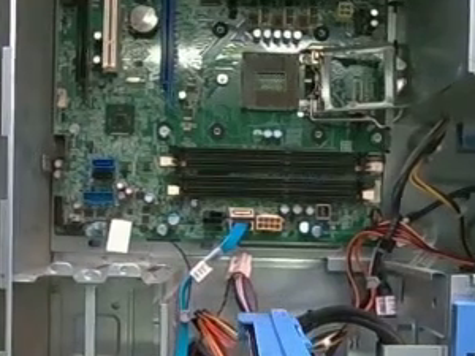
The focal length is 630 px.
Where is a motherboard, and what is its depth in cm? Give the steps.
Location: (228, 60)
Endpoints: (57, 58), (401, 67)
Size in the image = sqrt((401 - 57)^2 + (67 - 58)^2) = 344 px
True size: about 24.9 cm
Distance from the camera = focal length * true size / size in the image = 630 * 24.9 / 344 = 45.6 cm
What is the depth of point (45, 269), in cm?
32.9
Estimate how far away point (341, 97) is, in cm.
46.4
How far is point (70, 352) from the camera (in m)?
0.481
